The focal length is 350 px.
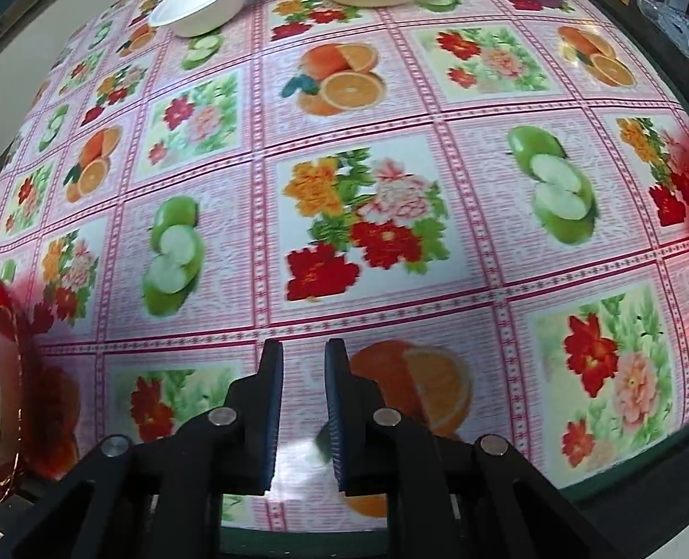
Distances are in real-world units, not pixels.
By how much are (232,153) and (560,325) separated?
0.757ft

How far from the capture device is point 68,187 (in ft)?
0.847

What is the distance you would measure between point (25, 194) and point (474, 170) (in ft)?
1.526

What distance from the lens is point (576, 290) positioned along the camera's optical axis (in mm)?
157

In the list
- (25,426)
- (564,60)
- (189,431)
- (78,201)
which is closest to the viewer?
(189,431)

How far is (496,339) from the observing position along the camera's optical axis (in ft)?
0.520

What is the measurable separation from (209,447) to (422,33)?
0.313 m

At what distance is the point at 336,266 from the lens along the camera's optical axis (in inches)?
7.30

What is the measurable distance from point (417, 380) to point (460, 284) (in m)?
0.052

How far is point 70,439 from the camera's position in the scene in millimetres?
174

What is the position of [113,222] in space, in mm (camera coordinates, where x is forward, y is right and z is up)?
(228, -179, 44)

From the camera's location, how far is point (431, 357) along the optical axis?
162 mm

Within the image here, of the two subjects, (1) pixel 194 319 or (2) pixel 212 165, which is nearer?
(1) pixel 194 319

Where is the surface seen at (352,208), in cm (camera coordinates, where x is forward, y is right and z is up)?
(19.6, 0.5, 4.0)

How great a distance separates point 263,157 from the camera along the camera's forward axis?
8.62 inches

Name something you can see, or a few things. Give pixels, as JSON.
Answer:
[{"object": "plate", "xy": [12, 343]}]

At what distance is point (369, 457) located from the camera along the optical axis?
0.225 ft

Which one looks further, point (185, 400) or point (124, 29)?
point (124, 29)
